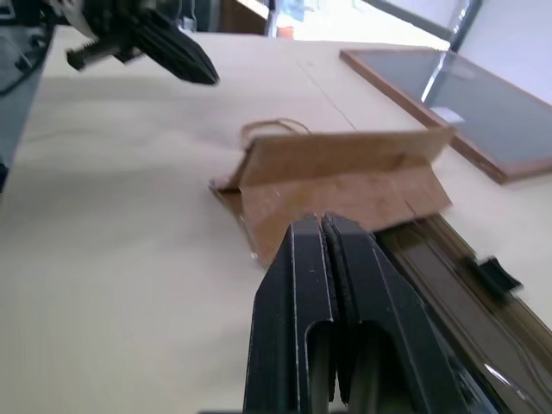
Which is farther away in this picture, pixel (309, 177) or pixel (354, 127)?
pixel (354, 127)
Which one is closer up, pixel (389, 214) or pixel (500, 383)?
pixel (500, 383)
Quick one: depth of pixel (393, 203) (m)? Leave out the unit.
0.316
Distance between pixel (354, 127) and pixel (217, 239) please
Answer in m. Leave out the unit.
0.279
